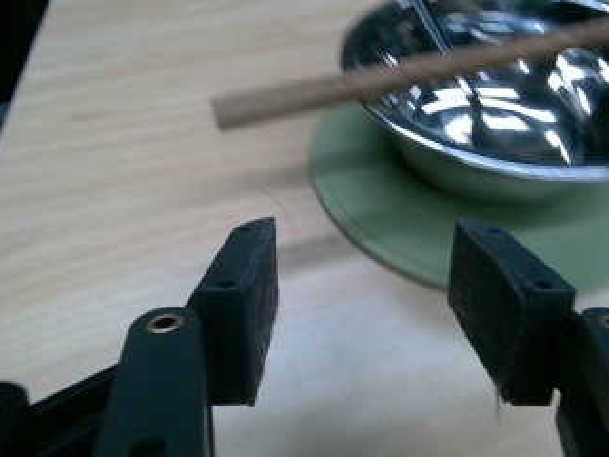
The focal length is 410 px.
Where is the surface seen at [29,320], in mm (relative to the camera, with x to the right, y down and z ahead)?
(-95, 32, 147)

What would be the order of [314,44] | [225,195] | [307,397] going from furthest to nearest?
[314,44], [225,195], [307,397]

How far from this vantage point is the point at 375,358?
0.466ft

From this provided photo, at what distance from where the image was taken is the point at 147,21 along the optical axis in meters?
0.283

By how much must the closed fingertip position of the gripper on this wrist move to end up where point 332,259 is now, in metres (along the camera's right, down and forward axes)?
(-0.004, 0.005, 0.054)

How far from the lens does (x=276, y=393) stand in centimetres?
13.5

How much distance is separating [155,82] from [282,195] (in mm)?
116

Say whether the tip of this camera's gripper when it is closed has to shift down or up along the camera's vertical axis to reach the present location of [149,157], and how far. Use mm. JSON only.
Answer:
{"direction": "up", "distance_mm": 42}

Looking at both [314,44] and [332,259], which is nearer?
[332,259]

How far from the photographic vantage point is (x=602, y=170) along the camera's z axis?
0.121 meters

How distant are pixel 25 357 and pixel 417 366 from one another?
130mm

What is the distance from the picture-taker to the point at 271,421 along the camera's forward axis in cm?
12.9

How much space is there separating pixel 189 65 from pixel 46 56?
0.088 metres

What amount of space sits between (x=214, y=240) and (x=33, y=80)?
0.163m

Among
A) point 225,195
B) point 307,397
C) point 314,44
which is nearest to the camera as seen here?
point 307,397

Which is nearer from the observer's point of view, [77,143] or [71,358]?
[71,358]

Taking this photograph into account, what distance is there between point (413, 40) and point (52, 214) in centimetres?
17.5

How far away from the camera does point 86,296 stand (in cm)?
15.6

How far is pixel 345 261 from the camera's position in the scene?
16.6 cm

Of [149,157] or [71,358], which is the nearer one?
[71,358]

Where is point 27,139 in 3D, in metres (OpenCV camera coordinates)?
(-0.137, -0.044, 0.210)

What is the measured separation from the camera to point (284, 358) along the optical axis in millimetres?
143

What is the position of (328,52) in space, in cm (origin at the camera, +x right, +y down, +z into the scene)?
(1.5, -11.1, 25.9)

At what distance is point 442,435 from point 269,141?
0.150 metres

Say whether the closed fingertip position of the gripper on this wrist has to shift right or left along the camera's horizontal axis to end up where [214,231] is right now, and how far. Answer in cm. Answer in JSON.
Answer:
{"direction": "left", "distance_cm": 5.3}

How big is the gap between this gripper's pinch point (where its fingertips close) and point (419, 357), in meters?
0.053

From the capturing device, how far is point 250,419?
0.425ft
